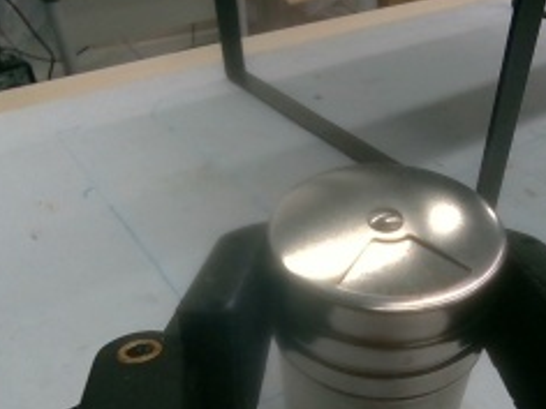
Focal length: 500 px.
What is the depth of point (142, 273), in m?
0.191
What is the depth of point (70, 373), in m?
0.157
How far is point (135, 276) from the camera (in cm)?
19.1
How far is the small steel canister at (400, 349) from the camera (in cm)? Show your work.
Actual span: about 3.0 cm
Endpoints: (282, 320), (470, 367)
Span in the image = sqrt((470 - 282)^2 + (367 - 320)^2) = 194 px
Distance = focal length * actual span / span in the image = 500 * 3.0 / 194 = 7.7 cm
